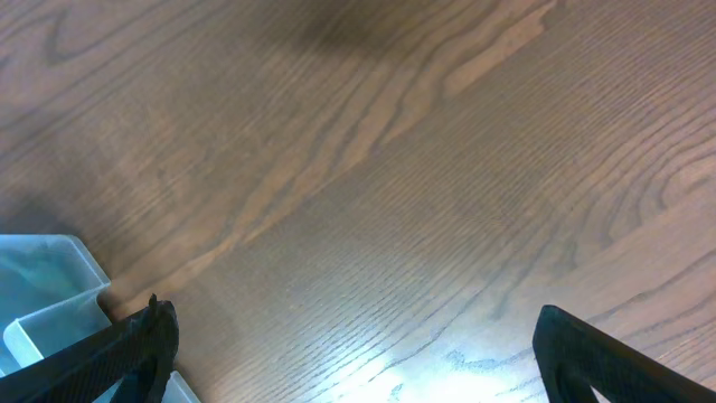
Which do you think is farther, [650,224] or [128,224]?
[128,224]

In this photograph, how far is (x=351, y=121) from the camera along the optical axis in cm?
32.0

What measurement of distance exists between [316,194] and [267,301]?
0.11 meters

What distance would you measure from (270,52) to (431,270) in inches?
9.51

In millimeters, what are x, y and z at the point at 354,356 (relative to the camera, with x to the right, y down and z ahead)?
(-1, 138, 320)

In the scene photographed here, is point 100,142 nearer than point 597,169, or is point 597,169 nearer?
point 597,169

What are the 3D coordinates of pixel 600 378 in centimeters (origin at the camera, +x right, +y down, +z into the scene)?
(4.8, 3.5, 7.0)

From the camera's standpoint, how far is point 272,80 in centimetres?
32.7

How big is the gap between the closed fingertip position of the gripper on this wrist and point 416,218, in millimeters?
228

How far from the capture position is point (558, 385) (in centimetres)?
8.4

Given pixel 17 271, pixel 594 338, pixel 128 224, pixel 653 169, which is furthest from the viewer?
pixel 128 224

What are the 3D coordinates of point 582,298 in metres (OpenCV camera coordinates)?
(0.192, 0.083, 0.303)

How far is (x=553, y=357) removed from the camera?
3.40 inches

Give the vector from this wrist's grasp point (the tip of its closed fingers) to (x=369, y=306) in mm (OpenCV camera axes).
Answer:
(13, 58, 224)

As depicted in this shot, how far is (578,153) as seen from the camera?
303 mm

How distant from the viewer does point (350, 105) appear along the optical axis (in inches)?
12.61

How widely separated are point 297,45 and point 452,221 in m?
0.21

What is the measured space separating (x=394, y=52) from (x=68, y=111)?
1.028 ft

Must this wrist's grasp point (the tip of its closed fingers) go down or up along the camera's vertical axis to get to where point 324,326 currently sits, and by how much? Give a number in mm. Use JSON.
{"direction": "down", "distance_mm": 78}

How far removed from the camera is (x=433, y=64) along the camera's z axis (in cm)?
31.4

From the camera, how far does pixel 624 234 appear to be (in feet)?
0.98

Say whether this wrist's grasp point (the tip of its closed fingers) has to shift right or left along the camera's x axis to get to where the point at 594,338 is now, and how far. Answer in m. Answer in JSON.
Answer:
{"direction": "right", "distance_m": 0.049}

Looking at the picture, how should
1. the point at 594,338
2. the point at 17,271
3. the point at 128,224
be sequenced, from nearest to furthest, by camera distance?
the point at 594,338 < the point at 17,271 < the point at 128,224

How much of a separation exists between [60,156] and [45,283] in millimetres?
131

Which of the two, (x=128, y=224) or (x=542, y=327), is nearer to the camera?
(x=542, y=327)

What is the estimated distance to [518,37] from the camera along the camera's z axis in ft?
1.01

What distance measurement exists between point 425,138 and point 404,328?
0.17 m
